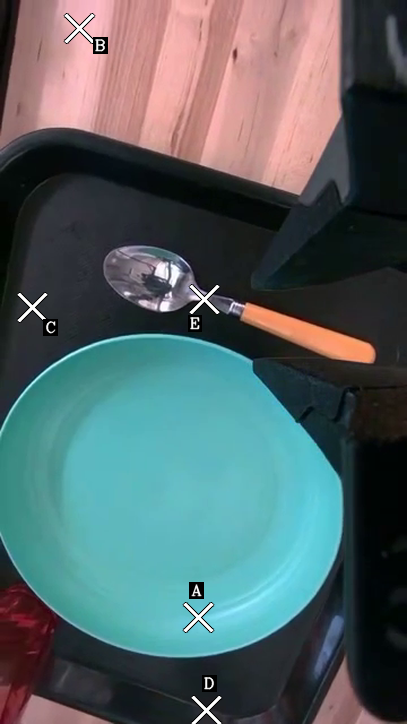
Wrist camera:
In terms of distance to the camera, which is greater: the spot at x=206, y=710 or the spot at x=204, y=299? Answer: The spot at x=206, y=710 lies farther out.
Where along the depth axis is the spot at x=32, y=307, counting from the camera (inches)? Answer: 11.0 inches, roughly.
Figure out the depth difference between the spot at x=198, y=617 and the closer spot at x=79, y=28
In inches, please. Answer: The gap is 1.9 inches.
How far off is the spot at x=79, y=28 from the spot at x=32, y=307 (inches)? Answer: Looks like 7.5 inches.
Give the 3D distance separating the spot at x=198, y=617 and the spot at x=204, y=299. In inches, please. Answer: Approximately 9.9 inches.
